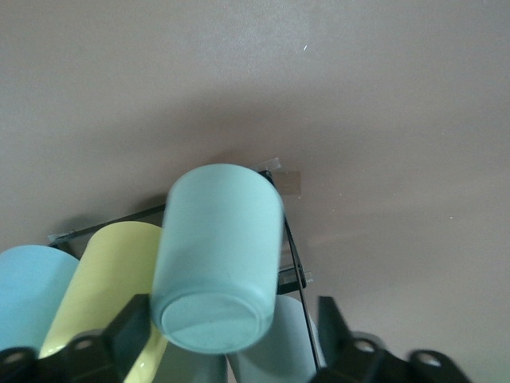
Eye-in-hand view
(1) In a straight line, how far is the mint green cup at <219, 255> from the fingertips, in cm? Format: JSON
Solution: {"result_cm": 3.9}
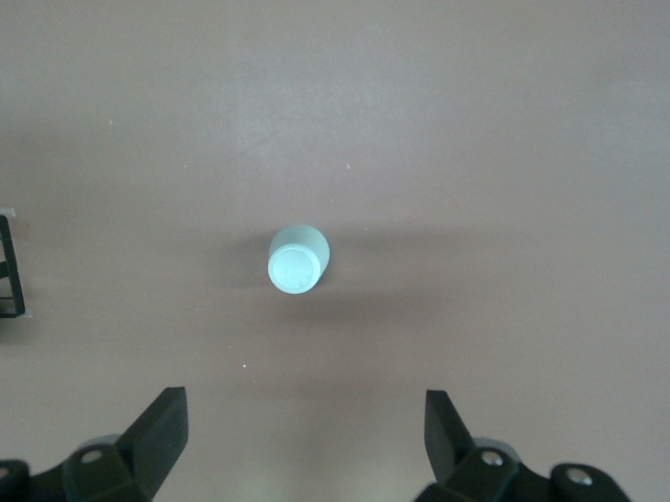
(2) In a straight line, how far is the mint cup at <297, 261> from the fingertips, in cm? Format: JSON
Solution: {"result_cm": 27.6}
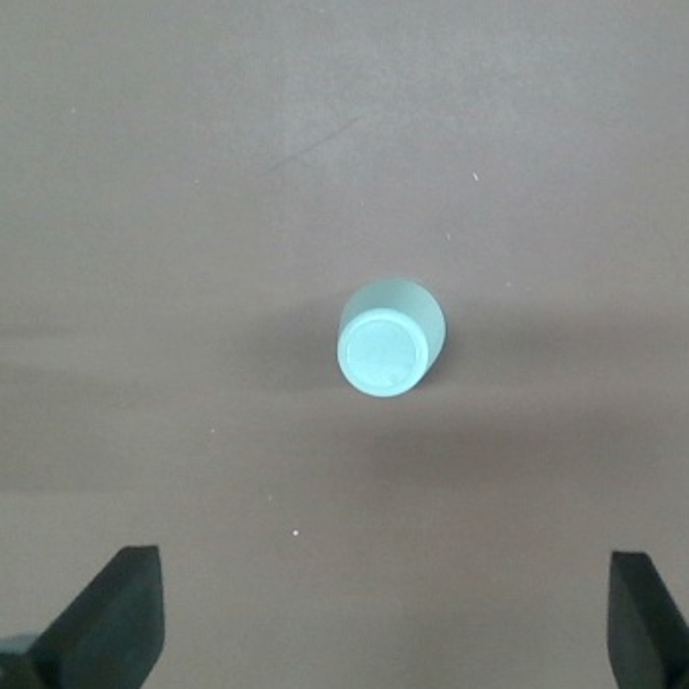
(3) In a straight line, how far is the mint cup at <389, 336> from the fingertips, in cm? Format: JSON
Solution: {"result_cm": 30.7}
